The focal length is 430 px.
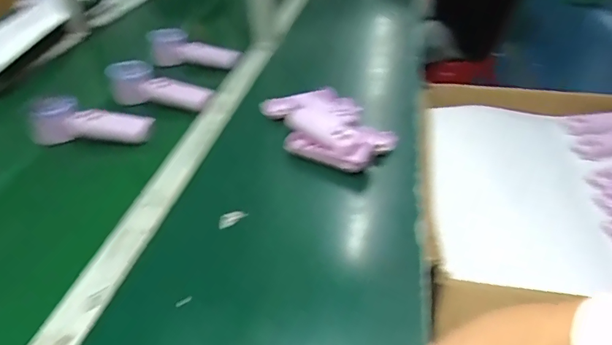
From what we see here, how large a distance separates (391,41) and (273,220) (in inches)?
43.08

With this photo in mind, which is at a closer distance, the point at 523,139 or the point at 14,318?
the point at 14,318

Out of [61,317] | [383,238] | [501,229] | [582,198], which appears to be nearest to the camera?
[61,317]

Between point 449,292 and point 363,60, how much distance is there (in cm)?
150.4

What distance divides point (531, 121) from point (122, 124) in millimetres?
664

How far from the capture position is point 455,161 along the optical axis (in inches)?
33.64

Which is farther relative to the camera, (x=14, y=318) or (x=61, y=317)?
(x=14, y=318)

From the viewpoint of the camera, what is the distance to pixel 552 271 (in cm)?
92.8

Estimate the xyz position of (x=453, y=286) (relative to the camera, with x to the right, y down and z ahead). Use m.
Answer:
(0.148, 0.115, 0.432)

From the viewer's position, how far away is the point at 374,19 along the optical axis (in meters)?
1.530

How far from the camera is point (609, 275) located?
2.895 ft

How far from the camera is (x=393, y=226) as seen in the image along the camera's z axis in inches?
27.18

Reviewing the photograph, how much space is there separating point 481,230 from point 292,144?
0.553 m

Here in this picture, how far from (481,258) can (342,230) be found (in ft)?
1.337

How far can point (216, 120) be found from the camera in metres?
0.672

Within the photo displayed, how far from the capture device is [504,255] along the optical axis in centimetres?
94.5

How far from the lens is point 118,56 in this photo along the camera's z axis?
3.376ft

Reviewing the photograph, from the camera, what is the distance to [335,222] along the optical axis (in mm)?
718

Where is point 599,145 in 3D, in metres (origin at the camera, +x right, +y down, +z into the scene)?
(0.440, -0.040, 0.643)

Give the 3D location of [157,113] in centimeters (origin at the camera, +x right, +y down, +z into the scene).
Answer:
(-23.4, -9.3, 67.7)

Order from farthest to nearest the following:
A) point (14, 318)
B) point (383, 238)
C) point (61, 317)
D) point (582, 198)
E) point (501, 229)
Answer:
point (501, 229) → point (582, 198) → point (383, 238) → point (14, 318) → point (61, 317)

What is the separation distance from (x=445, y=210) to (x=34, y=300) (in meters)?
0.753

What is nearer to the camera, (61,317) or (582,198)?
(61,317)
